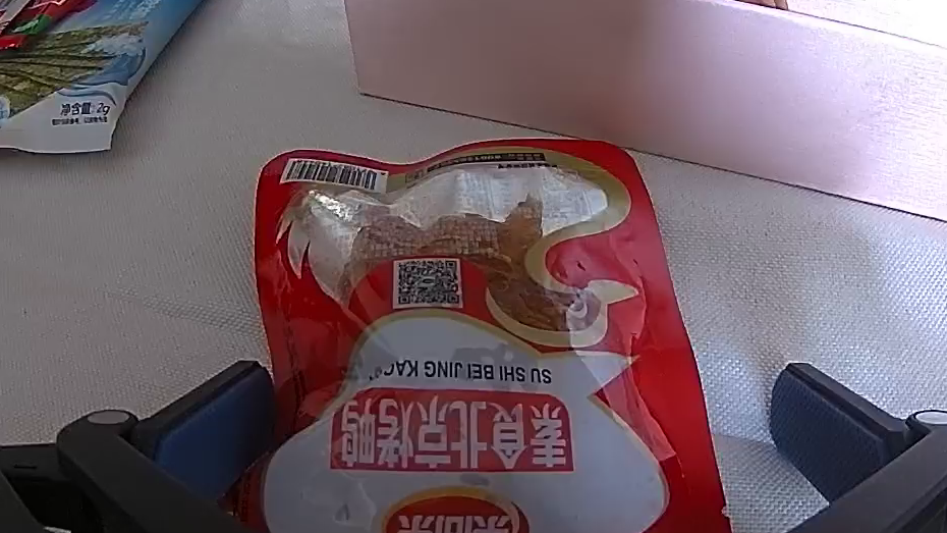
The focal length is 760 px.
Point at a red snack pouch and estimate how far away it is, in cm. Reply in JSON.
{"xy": [491, 398], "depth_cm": 12.8}
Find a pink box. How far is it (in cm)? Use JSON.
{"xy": [932, 96], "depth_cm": 16.5}
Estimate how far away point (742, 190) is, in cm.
19.7
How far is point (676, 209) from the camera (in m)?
0.192
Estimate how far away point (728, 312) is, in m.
0.167
